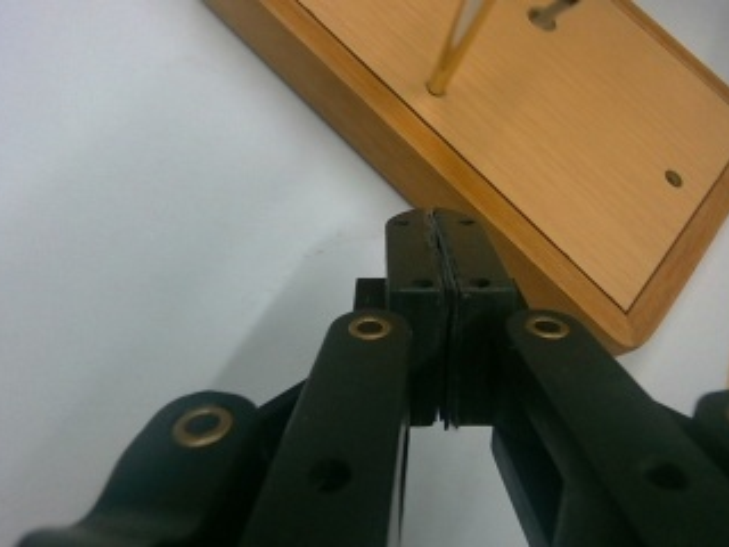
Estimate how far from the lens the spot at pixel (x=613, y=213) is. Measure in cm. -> 13.8 centimeters
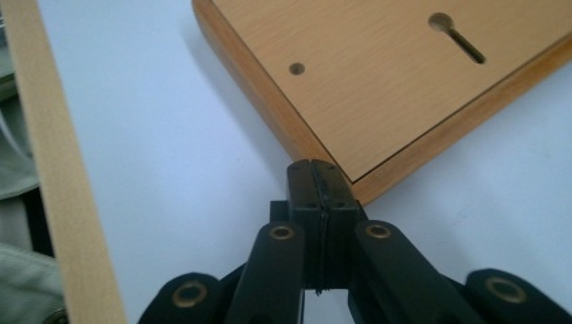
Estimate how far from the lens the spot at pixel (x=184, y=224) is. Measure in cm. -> 12.4 centimeters
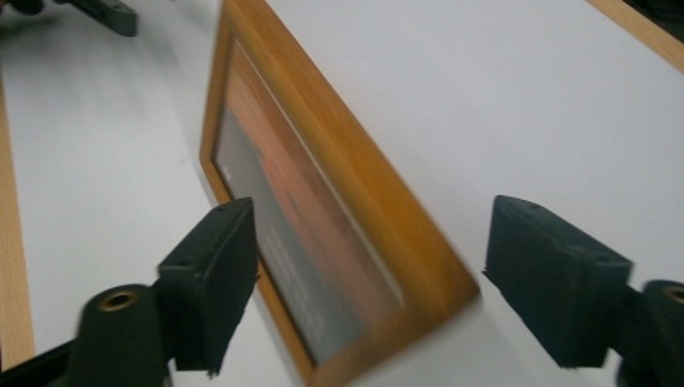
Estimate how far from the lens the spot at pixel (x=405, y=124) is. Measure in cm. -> 27.0 centimeters
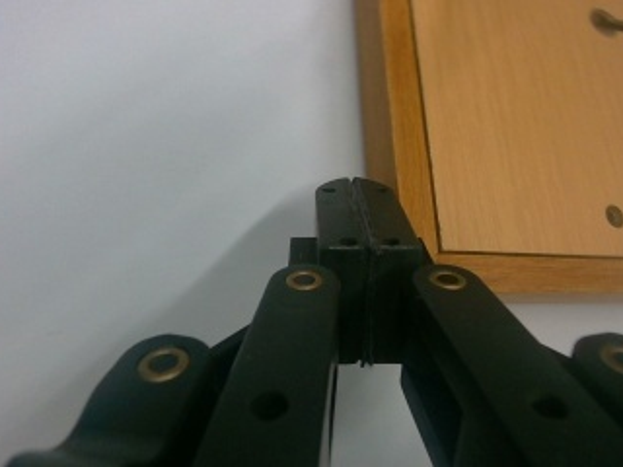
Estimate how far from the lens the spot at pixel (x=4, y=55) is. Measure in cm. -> 12.3 centimeters
